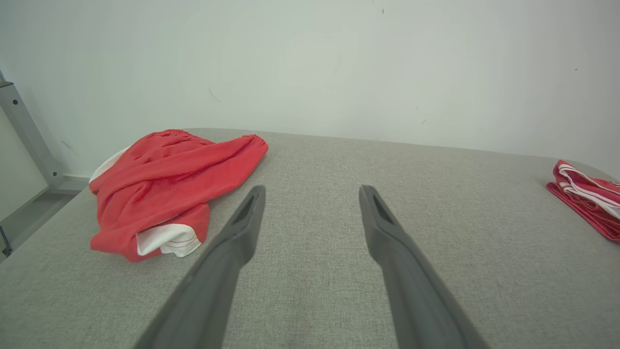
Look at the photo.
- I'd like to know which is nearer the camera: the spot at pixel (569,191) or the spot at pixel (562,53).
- The spot at pixel (569,191)
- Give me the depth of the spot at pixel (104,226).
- 217mm
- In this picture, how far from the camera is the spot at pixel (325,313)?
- 196mm
